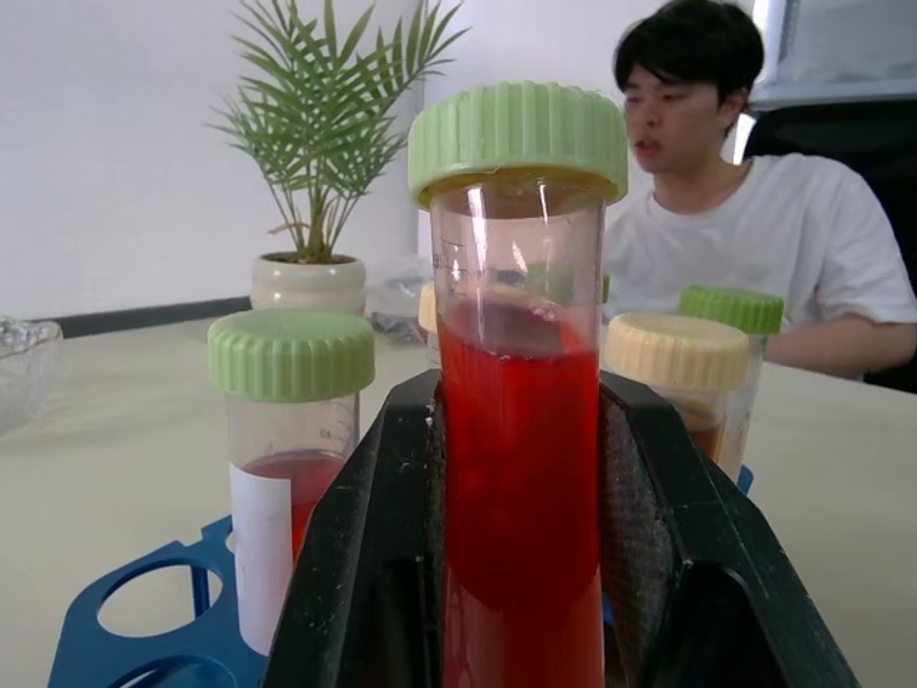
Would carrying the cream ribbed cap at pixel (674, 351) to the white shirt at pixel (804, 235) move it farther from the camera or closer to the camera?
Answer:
farther
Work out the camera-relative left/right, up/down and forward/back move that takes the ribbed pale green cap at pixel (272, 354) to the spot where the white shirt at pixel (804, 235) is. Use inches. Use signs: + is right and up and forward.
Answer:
(+21.3, +6.3, +27.9)
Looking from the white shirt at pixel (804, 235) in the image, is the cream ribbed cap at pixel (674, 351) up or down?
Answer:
down
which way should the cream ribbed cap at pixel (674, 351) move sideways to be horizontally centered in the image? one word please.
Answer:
left
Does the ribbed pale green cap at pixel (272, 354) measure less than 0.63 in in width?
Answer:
nope
